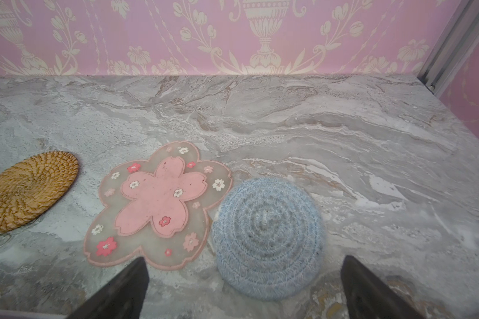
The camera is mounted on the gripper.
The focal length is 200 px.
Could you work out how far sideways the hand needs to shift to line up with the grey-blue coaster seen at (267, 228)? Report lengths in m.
0.024 meters right
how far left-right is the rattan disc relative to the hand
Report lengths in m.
0.255 meters left
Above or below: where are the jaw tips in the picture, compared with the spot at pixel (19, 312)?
above
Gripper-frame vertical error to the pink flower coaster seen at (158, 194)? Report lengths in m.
0.046 meters down
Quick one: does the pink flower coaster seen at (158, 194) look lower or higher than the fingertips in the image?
higher
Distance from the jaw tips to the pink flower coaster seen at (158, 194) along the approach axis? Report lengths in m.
0.116 meters
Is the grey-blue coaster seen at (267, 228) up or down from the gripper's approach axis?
down
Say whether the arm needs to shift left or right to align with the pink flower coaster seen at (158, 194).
left
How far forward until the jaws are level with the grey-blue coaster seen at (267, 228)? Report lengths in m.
0.077 meters
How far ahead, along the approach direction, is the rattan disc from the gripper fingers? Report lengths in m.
0.126 meters
